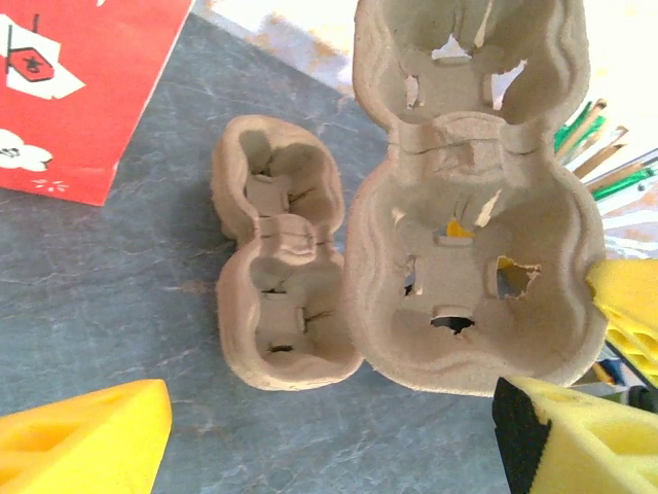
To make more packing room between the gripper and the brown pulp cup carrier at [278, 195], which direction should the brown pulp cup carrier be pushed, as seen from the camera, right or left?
left
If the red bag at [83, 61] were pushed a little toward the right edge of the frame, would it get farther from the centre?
no
